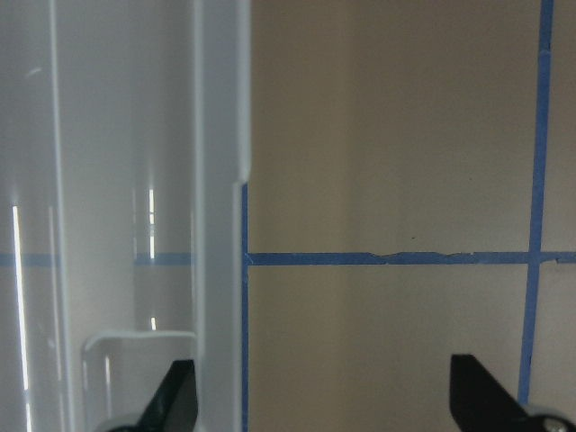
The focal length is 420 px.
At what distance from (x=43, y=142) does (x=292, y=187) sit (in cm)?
18.8

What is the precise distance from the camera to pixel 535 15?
1.032ft

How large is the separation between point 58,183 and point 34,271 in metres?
0.071

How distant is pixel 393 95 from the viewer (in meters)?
0.317

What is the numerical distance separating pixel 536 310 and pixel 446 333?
7.7 centimetres

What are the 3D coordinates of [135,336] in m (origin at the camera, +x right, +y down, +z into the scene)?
(-0.122, 0.095, 0.330)

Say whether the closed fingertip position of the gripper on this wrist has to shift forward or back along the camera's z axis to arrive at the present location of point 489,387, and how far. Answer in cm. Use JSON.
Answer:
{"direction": "back", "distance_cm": 4.0}

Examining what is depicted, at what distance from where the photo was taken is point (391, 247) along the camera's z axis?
0.331 m

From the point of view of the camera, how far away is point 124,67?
305 mm

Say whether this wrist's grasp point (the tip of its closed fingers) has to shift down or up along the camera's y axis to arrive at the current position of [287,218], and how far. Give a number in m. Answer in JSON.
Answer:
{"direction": "up", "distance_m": 0.056}

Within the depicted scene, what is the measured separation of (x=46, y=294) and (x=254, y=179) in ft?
0.604

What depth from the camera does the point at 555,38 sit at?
0.318 meters

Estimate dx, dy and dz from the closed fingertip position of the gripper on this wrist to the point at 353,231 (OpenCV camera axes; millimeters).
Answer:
(38, -45, 168)

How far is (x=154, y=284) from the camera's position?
32.6 centimetres

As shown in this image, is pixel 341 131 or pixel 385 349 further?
pixel 385 349

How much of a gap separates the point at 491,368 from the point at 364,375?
0.108 m

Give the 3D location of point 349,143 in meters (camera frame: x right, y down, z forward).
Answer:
(0.046, -0.055, 0.320)

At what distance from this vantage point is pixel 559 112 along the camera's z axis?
32.5 cm

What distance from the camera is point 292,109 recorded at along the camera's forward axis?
315mm

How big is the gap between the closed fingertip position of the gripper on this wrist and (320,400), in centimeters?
20.8

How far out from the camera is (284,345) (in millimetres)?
337

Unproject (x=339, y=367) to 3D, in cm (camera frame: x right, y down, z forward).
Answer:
(4.1, 12.4, 34.2)

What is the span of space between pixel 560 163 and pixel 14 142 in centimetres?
41.8

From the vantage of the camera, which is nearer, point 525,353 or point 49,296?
point 49,296

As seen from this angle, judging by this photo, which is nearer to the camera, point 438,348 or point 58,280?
point 58,280
